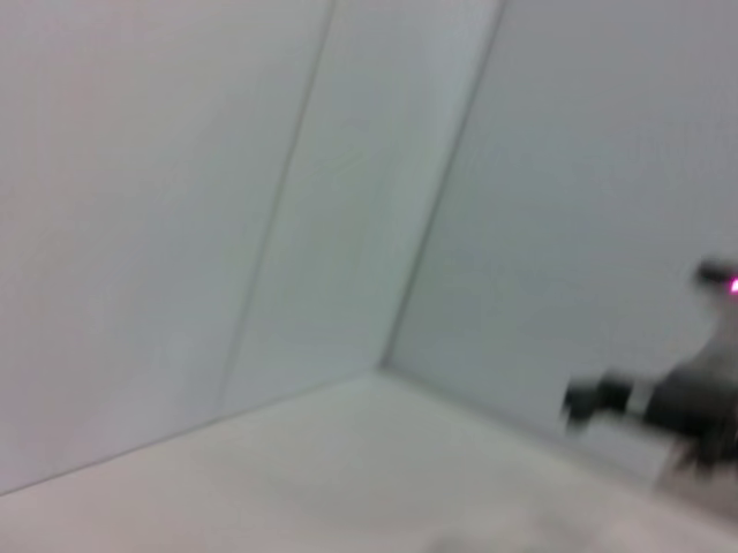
Prompt: Of the surface at (381, 141) and the surface at (412, 298), which lies nearer to the camera?
Response: surface at (381, 141)

Prompt: How far do you reckon the surface at (412, 298) is from the surface at (85, 288)? Answer in millimeters. Roughly is fine. Just the number.
Response: 557

Prompt: The surface at (85, 288) closer than the surface at (187, 304)? Answer yes or no.
Response: yes

Prompt: Distance from the surface at (381, 141) to the surface at (424, 233)? Answer in millimeters. Roughly is fine. Just the number.
Response: 216

Prompt: Does the surface at (520, 116) lie beyond 2000 millimeters of the camera? Answer yes or no.
Response: no

Prompt: In the actual world, the surface at (520, 116) is how far from the surface at (187, 304)? Answer in millimeters. Roughly is fine. Just the number.
Response: 526

Prompt: So how far away from us is the surface at (424, 233) in this picture? Answer in millimeters. Roughly is fine. Just the number.
Response: 973

